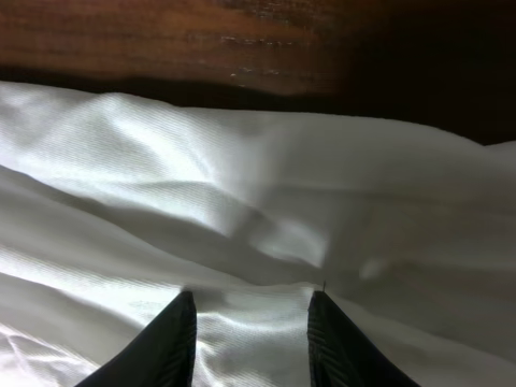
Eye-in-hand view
Depth aside, aligning with the garment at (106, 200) needs a move of 4.6 cm left and 2.3 cm up.
The garment lies ahead of the gripper tips, along the gripper axis, by 2.6 cm.
